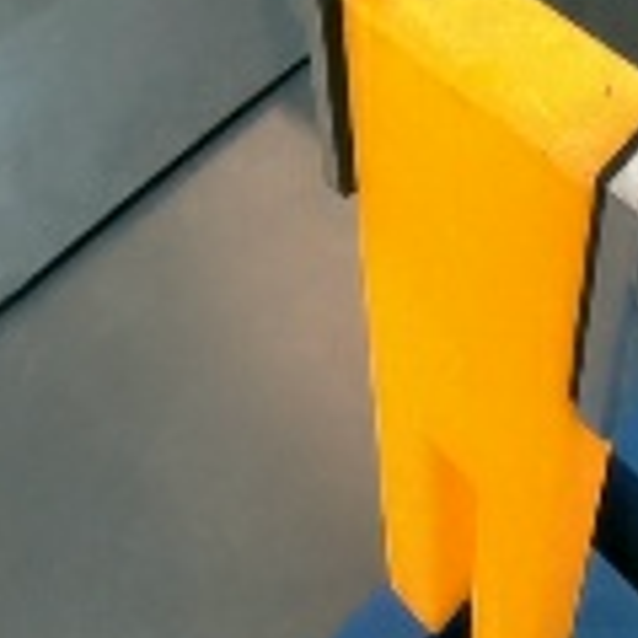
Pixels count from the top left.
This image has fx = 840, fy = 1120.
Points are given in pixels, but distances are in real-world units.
Compute the norm of the vector from point column 179, row 624 to point column 93, row 447. A rough figure will do.

About 82mm apart.

Need depth of point column 83, row 243 from the camera. A rough figure will do.

It's roughly 454mm from the lens.

What's the camera depth reading for point column 544, row 603? A rough figure will do.

It's roughly 175mm from the lens.

Ranking point column 179, row 624 and point column 613, row 458 by distance from the camera, which comes out farther?

Probably point column 179, row 624.

camera distance: point column 479, row 99 less than point column 93, row 447? Return a boolean.

true

How far is point column 603, row 276 from where the picture was taken? A rough figure will do.

111mm or so.

Compute the norm of the vector from point column 603, row 276 to point column 83, row 243. A rough figure will do.

~378mm

